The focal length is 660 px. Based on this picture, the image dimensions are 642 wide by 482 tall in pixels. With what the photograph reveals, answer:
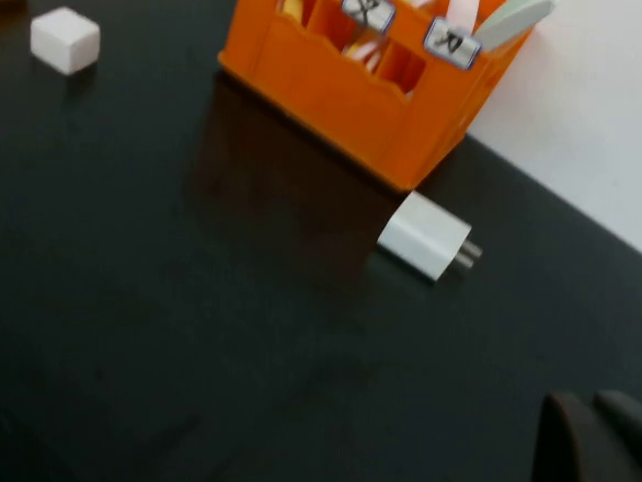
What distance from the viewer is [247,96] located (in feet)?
1.784

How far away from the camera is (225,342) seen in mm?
370

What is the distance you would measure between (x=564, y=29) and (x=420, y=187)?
17.8 cm

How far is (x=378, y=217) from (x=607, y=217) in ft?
0.800

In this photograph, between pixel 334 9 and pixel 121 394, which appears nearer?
pixel 121 394

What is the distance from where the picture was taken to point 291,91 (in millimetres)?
534

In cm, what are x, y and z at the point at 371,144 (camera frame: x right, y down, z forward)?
(3.9, -7.5, 51.7)

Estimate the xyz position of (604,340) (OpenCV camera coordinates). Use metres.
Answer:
(0.209, 0.073, 0.492)

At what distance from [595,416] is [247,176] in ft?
1.284

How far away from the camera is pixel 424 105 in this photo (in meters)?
0.480

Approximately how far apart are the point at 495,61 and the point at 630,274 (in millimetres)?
228

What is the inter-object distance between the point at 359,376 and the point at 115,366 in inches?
5.41

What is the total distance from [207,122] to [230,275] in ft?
0.492

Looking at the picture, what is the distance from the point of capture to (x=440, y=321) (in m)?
0.444

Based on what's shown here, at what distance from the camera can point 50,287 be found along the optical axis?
355 millimetres

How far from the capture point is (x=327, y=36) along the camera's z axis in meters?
0.521

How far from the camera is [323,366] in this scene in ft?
1.257

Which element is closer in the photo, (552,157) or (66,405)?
(66,405)

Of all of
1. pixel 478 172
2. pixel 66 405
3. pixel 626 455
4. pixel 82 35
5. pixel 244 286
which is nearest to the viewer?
pixel 626 455

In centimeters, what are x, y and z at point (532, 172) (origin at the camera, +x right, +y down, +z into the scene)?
(19.7, -6.4, 62.3)

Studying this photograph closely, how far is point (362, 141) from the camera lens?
1.710 ft

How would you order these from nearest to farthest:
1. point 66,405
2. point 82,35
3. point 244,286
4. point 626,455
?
point 626,455
point 66,405
point 244,286
point 82,35

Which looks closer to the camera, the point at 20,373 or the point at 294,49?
the point at 20,373
